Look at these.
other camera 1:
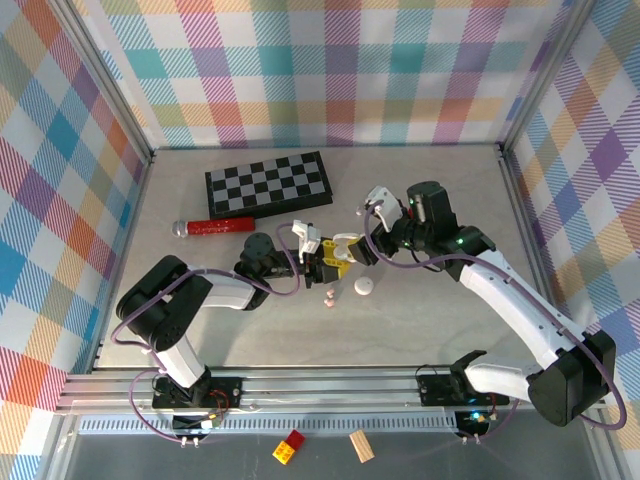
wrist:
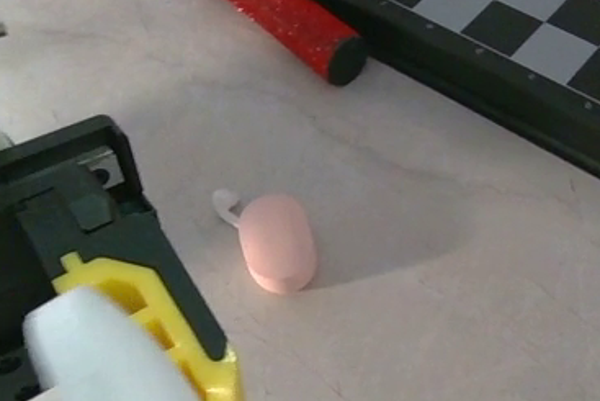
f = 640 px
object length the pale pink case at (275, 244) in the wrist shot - 2.4 in.
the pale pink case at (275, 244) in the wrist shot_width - 1.7 in.
